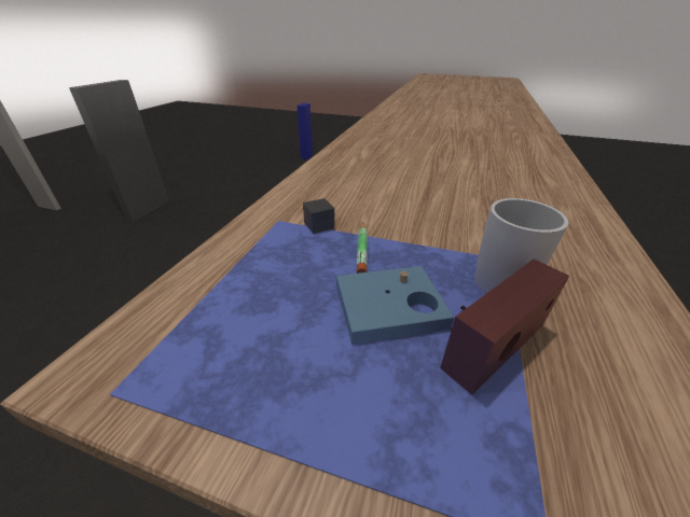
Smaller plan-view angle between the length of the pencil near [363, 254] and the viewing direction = 3°
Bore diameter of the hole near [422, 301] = 27 millimetres
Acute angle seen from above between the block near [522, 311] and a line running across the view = 38°
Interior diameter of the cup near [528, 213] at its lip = 55 millimetres
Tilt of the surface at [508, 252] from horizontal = 88°
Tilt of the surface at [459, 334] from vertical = 0°
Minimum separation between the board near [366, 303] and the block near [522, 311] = 19 millimetres
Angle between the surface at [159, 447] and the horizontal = 0°
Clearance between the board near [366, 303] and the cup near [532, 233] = 51 millimetres
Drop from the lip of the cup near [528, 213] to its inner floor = 71 millimetres
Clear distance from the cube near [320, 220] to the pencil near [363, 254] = 32 millimetres
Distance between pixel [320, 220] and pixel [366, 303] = 150 millimetres
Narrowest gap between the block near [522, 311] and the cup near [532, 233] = 5 millimetres
